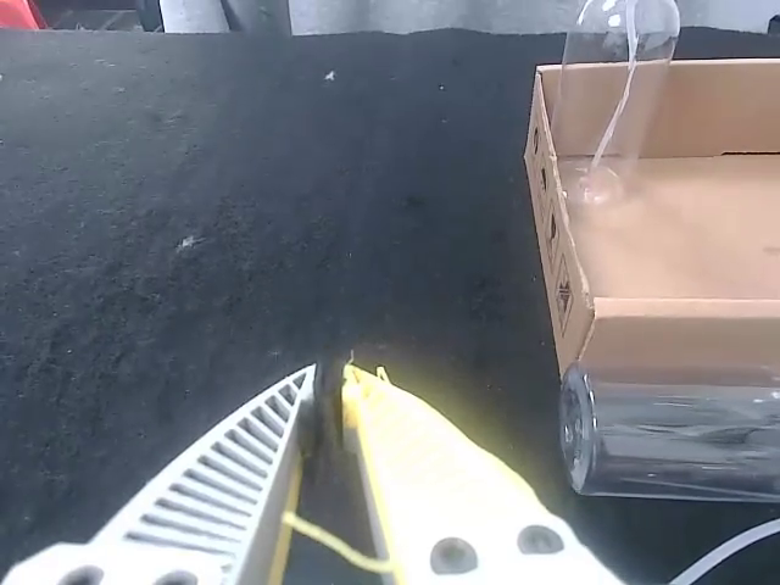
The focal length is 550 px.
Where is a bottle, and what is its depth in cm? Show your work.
Pixel: (605, 104)
Endpoints: (558, 86), (655, 110)
Apparent span = sqrt((655 - 558)^2 + (110 - 86)^2) = 100 px
Real span: about 4.6 cm
Depth = focal length * real span / apparent span = 550 * 4.6 / 100 = 25.3 cm
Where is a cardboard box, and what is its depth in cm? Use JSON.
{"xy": [662, 279], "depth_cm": 24.8}
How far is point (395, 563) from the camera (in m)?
0.080
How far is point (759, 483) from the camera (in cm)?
16.4
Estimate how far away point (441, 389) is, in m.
0.219
